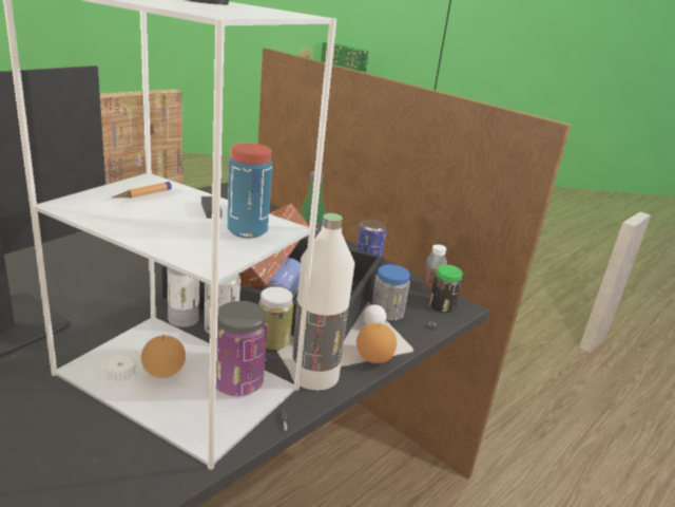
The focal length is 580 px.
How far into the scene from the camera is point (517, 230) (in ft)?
4.587

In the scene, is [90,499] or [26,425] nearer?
[90,499]

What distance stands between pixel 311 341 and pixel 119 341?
0.375 metres

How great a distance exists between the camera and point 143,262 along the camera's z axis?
1378 mm

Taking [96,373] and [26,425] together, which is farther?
[96,373]

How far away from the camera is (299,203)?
6.278 ft

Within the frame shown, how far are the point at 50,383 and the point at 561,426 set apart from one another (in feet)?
5.343

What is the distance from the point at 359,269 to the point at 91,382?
0.649 metres

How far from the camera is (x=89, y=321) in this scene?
1.139 metres

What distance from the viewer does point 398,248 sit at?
1.669 metres

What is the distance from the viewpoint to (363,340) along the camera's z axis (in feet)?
3.562

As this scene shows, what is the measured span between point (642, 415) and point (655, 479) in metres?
0.315

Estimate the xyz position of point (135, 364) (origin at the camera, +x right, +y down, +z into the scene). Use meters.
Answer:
(-0.356, 0.196, 1.027)

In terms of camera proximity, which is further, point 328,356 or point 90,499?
point 328,356

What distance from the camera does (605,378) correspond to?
2244 millimetres

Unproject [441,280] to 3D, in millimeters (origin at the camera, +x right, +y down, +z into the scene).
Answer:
(230, 60, 1290)

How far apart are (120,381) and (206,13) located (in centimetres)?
63.3

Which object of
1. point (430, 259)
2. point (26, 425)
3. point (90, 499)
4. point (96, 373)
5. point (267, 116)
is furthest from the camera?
point (267, 116)

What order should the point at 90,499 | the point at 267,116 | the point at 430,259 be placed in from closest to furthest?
the point at 90,499 < the point at 430,259 < the point at 267,116

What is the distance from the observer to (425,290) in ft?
4.564

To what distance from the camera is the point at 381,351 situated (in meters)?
1.076

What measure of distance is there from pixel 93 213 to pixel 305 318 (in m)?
0.362

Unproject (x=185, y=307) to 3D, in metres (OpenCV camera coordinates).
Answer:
(-0.298, 0.106, 1.139)
